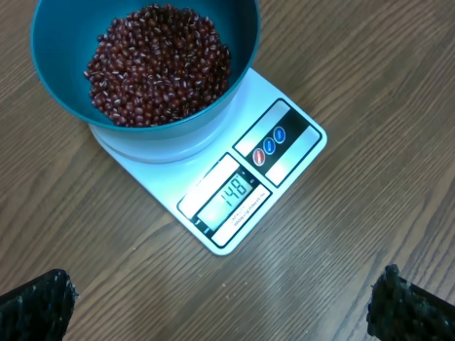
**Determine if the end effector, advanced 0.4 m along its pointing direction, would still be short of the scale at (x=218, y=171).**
No.

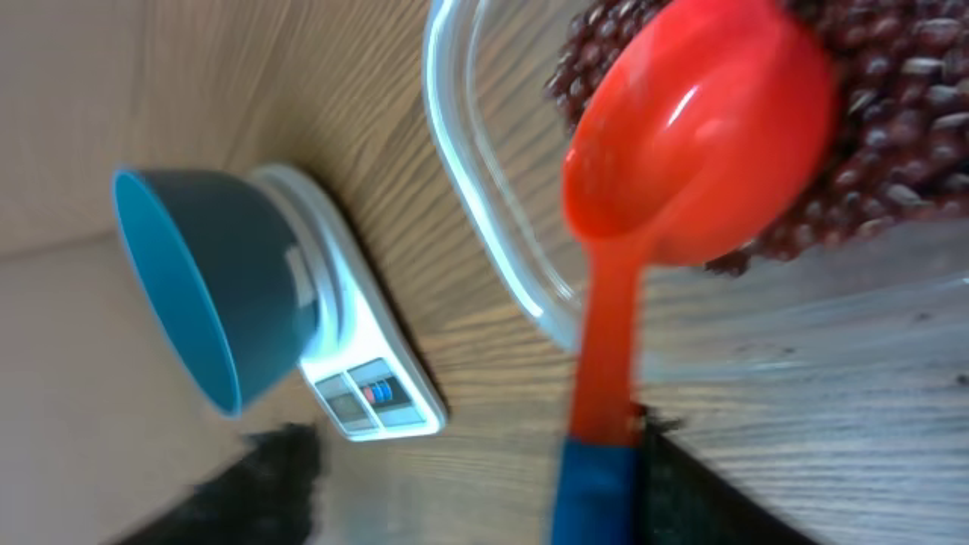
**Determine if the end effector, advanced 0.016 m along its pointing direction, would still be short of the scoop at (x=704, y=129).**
Yes.

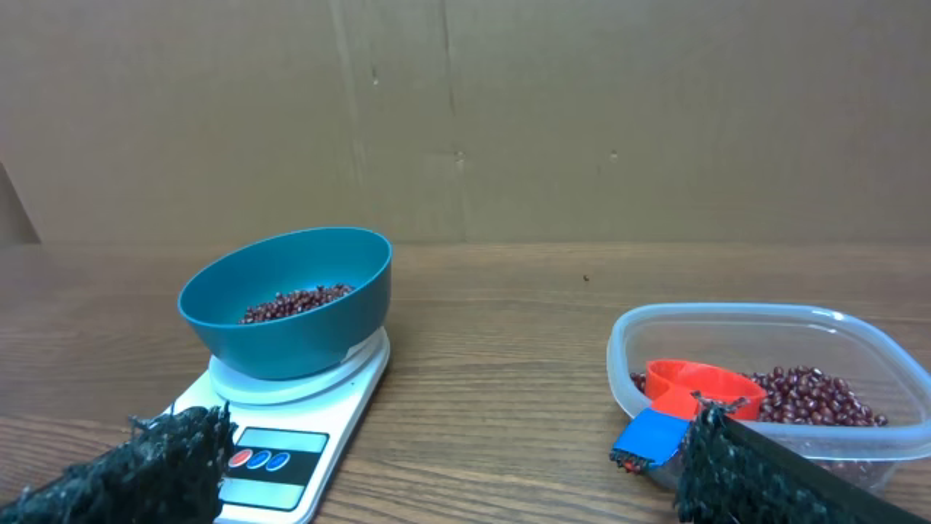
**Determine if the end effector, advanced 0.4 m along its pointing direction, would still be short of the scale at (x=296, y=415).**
No.

